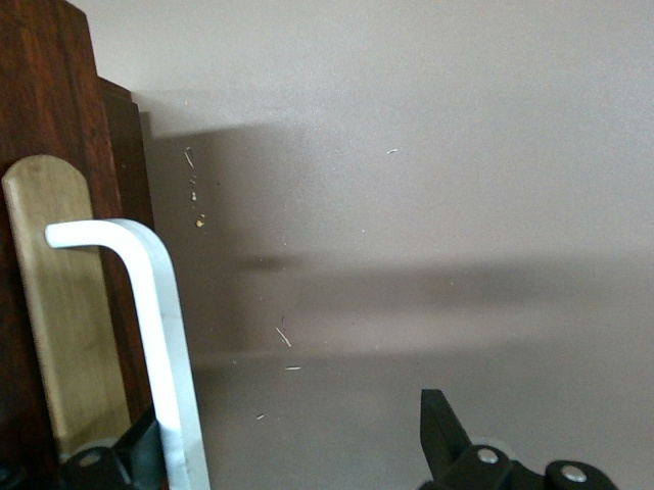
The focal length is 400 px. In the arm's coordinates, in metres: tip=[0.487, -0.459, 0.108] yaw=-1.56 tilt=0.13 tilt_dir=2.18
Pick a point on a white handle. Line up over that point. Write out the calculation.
White handle: pixel (133, 240)
Going straight down, the gripper lands at: (333, 310)
Gap right in the image ≈ -0.041 m
Gap up in the image ≈ 0.073 m
Image right, in the arm's axes = (cos(yaw), sin(yaw)) = (cos(-1.56), sin(-1.56)) = (0.011, -1.000)
Image up, in the arm's axes = (-sin(yaw), cos(yaw)) = (1.000, 0.011)
Move = gap right × image right + gap up × image up = -0.041 × (0.011, -1.000) + 0.073 × (1.000, 0.011) = (0.073, 0.042) m
Target = tip + move = (0.487, -0.459) + (0.073, 0.042) = (0.560, -0.417) m
Length of the move = √(0.073² + 0.042²) = 0.084 m
Lined up before moving (within 0.02 m)? 0.084 ≥ 0.02, so no
